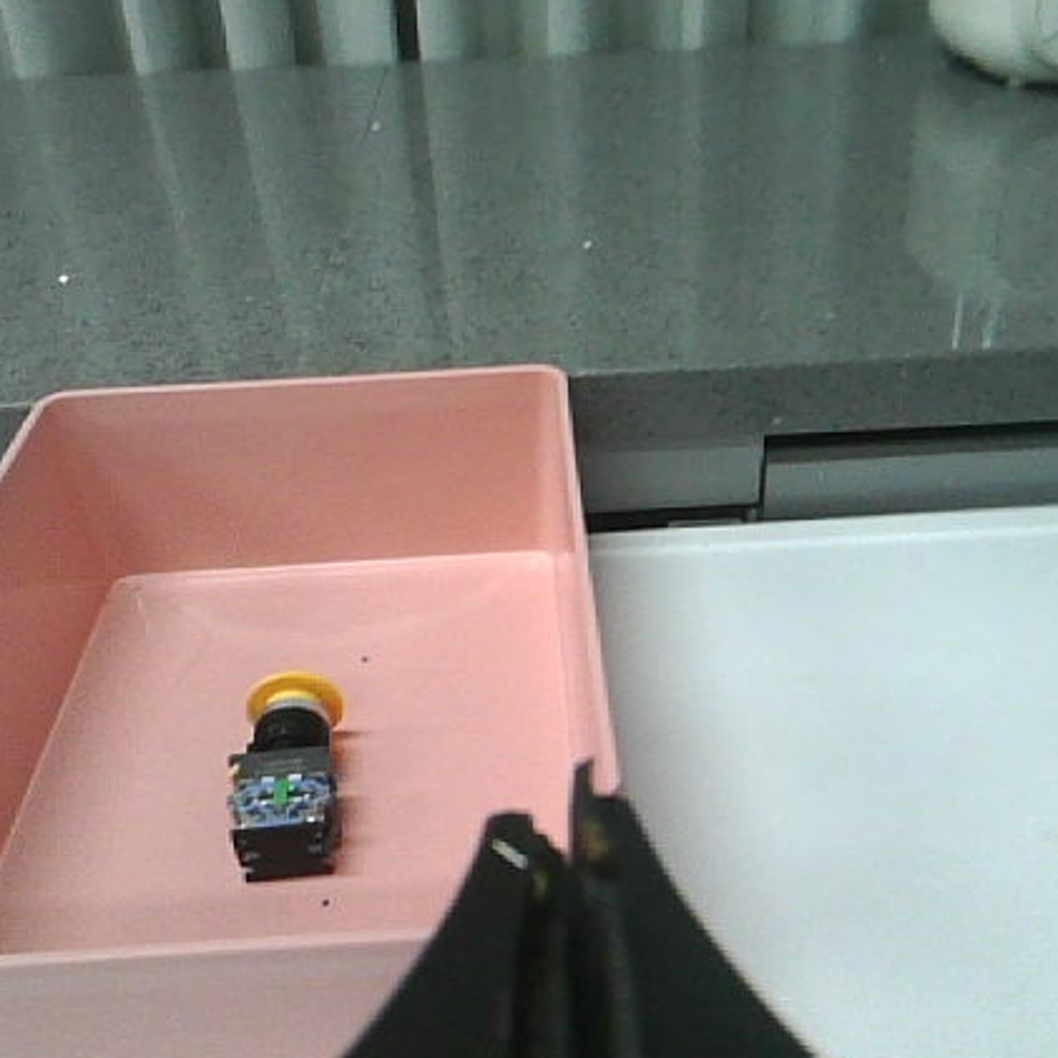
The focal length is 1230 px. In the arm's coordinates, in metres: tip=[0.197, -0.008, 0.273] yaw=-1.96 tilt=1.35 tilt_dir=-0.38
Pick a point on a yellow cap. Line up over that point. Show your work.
Yellow cap: at (292, 682)
Spot straight below the gripper: below the picture
Gap right in the picture ≈ -0.121 m
Gap up in the picture ≈ 0.307 m
Picture right, in the arm's axes = (cos(yaw), sin(yaw)) = (cos(-1.96), sin(-1.96)) = (-0.379, -0.925)
Picture up, in the arm's axes = (-sin(yaw), cos(yaw)) = (0.925, -0.379)
Move = gap right * picture right + gap up * picture up = -0.121 * (-0.379, -0.925) + 0.307 * (0.925, -0.379) = (0.330, -0.004) m
Goal = tip + move = (0.197, -0.008) + (0.330, -0.004) = (0.527, -0.012) m
Length of the move = sqrt(0.330^2 + (-0.004)^2) = 0.330 m
Lined up already (within 0.02 m)? 0.330 >= 0.02, so no
